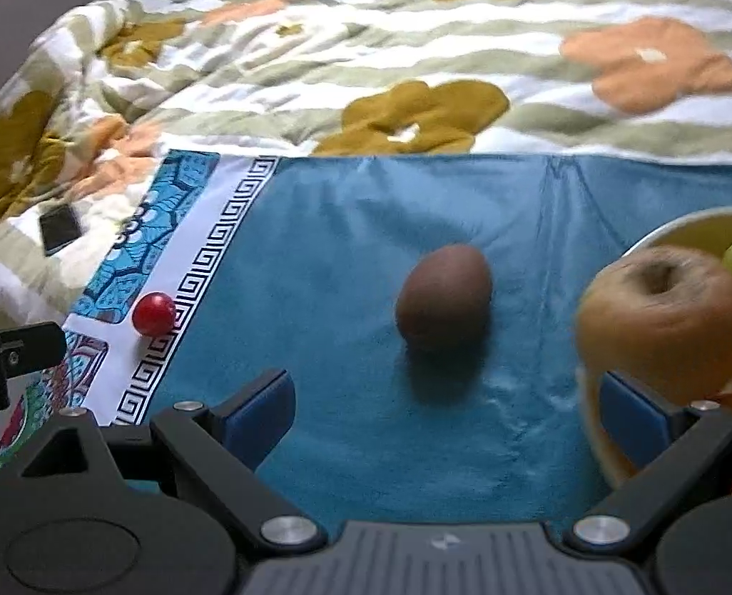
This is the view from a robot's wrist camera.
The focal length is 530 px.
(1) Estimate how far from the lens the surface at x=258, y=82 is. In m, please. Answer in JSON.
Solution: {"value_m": 0.923}
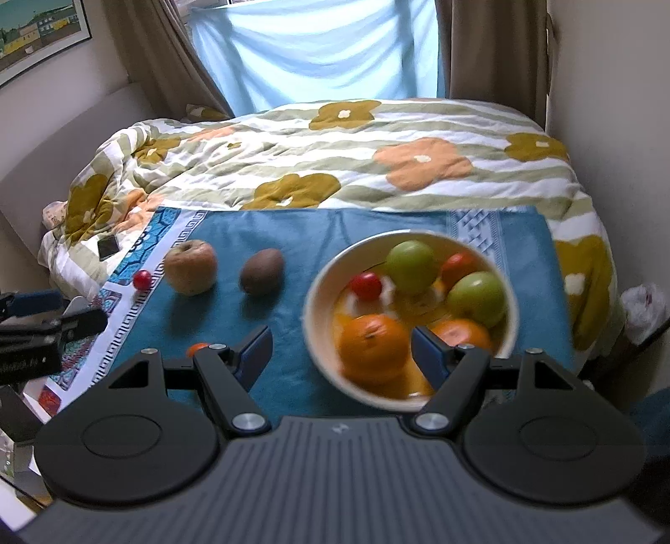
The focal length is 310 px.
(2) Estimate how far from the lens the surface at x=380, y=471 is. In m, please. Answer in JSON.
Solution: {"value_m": 0.043}
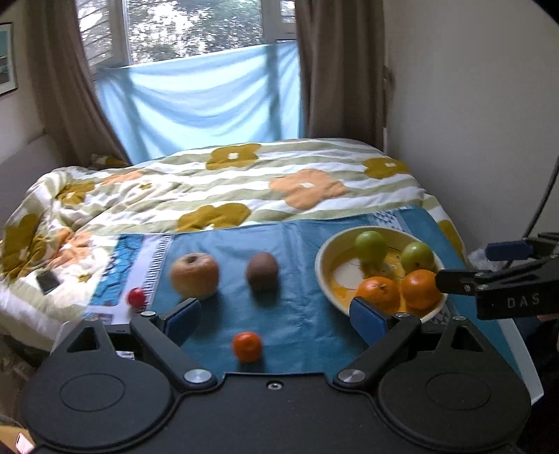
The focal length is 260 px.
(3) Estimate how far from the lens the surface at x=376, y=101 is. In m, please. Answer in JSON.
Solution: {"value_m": 1.278}
